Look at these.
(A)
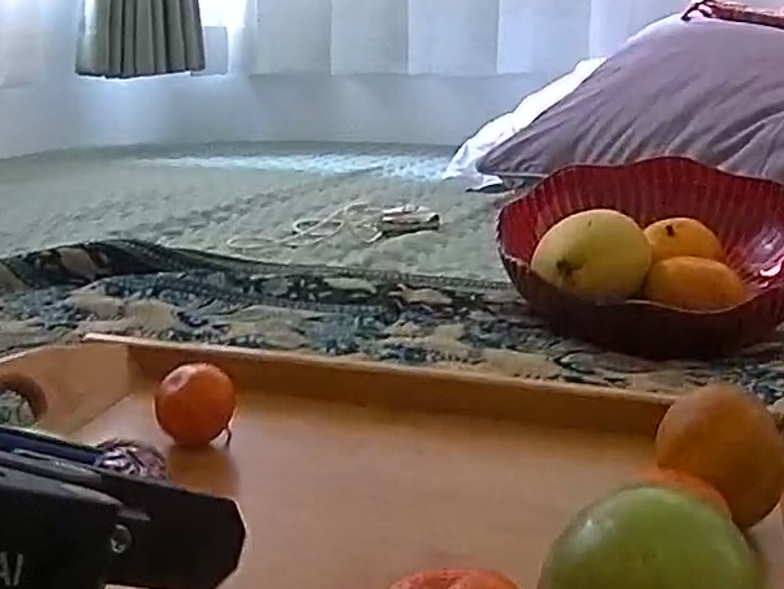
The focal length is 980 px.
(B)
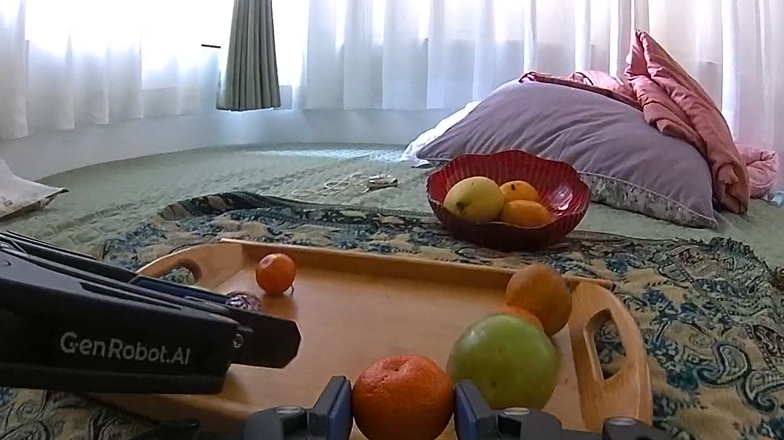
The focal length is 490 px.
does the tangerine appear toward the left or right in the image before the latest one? right
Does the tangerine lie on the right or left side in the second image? right
